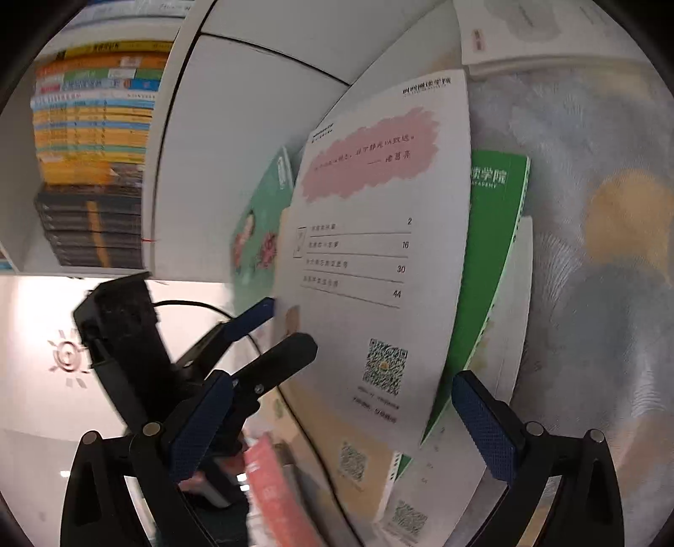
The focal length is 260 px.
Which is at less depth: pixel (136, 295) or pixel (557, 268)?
Pixel (557, 268).
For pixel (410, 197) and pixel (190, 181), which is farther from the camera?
Pixel (190, 181).
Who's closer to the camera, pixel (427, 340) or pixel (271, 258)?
Pixel (427, 340).
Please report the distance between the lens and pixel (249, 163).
31.5 centimeters.
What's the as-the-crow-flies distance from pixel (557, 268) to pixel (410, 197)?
8.1 centimeters.
